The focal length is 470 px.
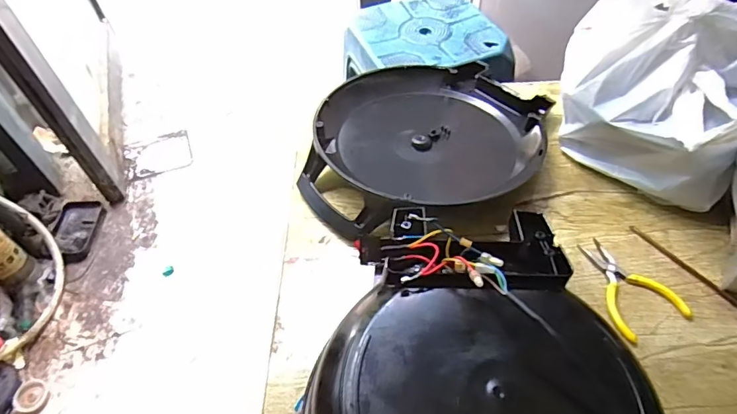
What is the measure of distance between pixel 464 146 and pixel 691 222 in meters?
0.301

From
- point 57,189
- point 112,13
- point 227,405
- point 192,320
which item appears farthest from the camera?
point 112,13

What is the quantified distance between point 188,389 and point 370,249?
0.684 m

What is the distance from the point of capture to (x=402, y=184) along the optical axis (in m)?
0.648

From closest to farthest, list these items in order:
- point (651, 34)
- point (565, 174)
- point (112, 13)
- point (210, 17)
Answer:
point (651, 34), point (565, 174), point (112, 13), point (210, 17)

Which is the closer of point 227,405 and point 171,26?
point 227,405

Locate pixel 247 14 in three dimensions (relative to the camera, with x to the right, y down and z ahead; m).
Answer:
(-0.527, -0.841, 2.053)

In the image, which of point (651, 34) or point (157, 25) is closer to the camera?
point (651, 34)

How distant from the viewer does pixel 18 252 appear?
1070 millimetres

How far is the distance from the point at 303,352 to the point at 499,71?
0.629 m

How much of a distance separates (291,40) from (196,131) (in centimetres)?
78.7

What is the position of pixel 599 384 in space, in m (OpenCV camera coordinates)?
(0.196, 0.150, 0.399)

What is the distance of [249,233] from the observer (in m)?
1.221

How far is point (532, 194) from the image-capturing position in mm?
627

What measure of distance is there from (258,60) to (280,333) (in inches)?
68.64

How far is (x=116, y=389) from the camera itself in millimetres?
966

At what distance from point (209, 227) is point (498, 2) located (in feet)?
3.014

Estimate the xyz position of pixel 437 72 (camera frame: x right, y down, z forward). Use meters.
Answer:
(0.115, -0.224, 0.782)

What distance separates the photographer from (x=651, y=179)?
0.572 m

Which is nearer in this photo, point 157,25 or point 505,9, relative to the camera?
point 505,9

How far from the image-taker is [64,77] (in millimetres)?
1292

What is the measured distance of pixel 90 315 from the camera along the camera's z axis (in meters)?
1.069

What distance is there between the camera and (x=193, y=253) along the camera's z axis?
3.872ft
